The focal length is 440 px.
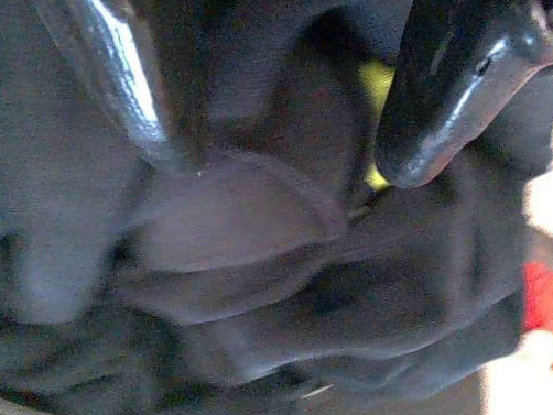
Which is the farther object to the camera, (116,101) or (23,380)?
(23,380)

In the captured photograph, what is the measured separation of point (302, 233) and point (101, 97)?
0.074 metres

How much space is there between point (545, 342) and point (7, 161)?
0.519 metres

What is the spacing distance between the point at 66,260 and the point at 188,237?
0.032 meters

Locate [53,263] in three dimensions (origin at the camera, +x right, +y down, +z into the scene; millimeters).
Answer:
(-59, 15, 117)

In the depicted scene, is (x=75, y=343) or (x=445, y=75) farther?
(x=75, y=343)

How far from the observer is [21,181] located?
9.9 centimetres

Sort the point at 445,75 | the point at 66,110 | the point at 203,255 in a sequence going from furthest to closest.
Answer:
1. the point at 203,255
2. the point at 66,110
3. the point at 445,75

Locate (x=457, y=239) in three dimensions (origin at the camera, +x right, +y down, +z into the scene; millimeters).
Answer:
(56, 10, 133)

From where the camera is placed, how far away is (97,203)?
0.345 ft

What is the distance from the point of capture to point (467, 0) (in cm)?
6.1

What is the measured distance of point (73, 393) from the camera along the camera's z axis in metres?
0.164

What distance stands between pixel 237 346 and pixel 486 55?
0.118 m

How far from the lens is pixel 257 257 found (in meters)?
0.131

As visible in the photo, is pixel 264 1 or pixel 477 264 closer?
pixel 264 1

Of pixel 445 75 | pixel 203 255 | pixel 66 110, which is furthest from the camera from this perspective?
pixel 203 255

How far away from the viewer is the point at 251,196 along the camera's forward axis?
0.121m

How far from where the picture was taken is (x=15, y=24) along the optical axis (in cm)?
8.3

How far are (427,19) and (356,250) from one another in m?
0.080

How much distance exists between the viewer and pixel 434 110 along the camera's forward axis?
0.071 m

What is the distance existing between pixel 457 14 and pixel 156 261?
4.00 inches

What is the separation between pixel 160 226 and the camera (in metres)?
0.122

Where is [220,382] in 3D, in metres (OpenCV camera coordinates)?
(-0.021, 0.066, 0.166)
